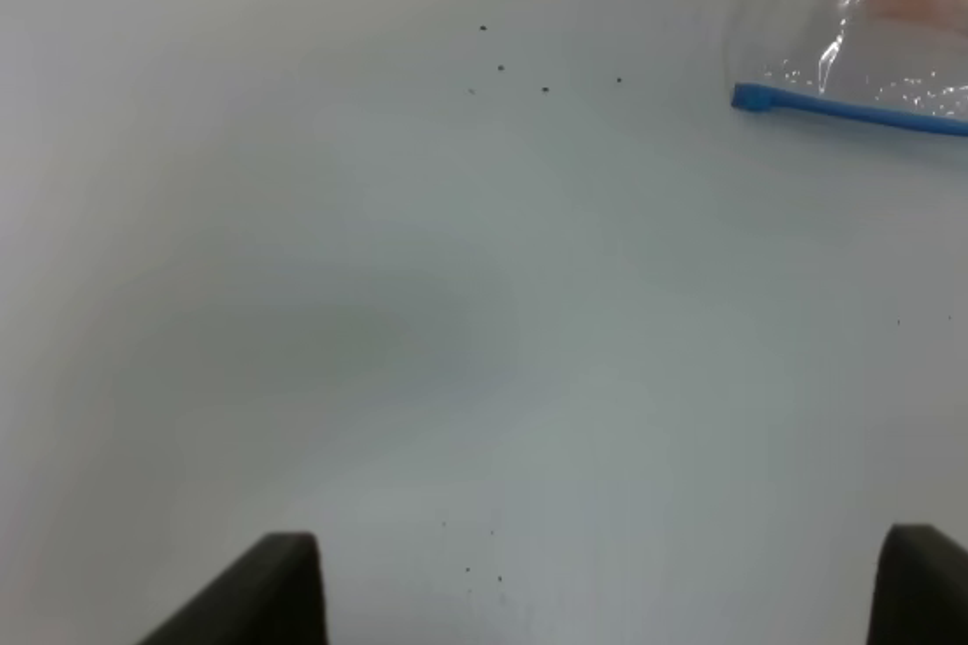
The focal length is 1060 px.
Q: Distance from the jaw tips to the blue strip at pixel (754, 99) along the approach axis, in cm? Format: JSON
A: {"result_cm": 36.1}
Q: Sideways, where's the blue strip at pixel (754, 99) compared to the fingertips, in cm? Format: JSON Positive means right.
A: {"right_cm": 7.8}
